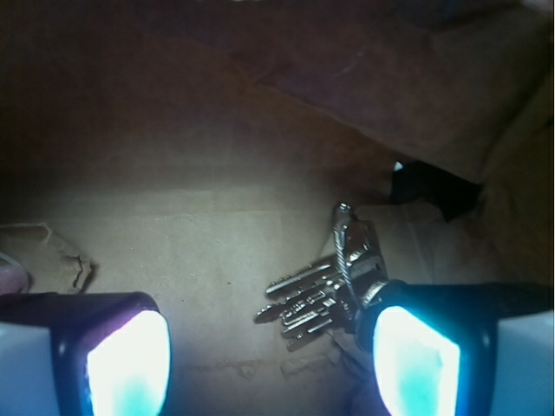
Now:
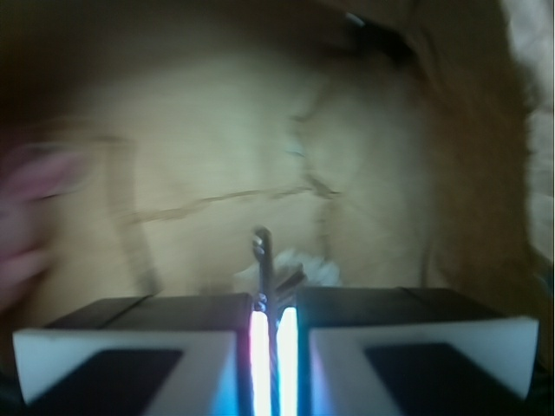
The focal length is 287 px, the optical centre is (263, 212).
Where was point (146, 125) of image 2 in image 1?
[193, 225]
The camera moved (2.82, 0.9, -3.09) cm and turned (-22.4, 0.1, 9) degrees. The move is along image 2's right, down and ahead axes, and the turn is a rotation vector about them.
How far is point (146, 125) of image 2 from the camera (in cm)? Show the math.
In image 1: (193, 225)
Lens distortion: small
With the camera's turn undone = (193, 225) rotated by (22.4, -0.1, -9) degrees = (183, 121)
Disparity in x = 183 − 146 = 37 px
Pixels from centre = 183 − 263 = -80 px
Depth = (focal length × move right − pixels from centre × move ahead) / disparity = (287 × 2.82 − (-80) × (-3.09)) / 37 = (809.34 − 247.2) / 37 = 562.14 / 37 = 15.2 cm
